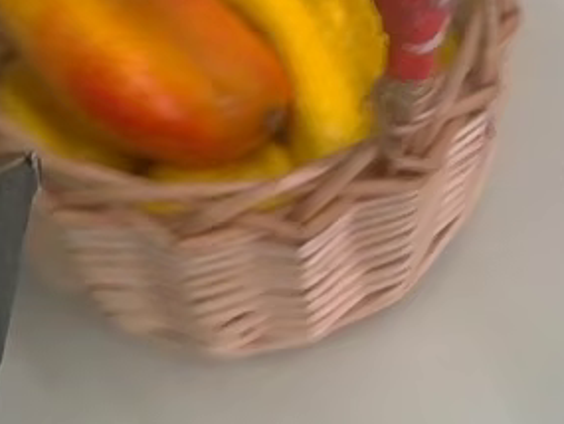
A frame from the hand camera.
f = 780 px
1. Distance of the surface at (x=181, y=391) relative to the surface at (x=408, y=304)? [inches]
The surface at (x=408, y=304) and the surface at (x=181, y=391) sit about 3.2 inches from each other.
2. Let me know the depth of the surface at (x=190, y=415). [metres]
The camera is separated from the surface at (x=190, y=415) by 0.255 metres.
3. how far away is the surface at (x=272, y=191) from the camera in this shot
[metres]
Along the camera's viewing axis, the surface at (x=272, y=191) is 0.181 metres out.
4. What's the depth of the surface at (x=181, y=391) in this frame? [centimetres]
The surface at (x=181, y=391) is at a depth of 25.9 centimetres.
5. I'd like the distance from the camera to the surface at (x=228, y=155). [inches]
Measured from the camera, the surface at (x=228, y=155) is 9.1 inches away.
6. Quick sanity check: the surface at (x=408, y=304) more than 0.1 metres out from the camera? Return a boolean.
True
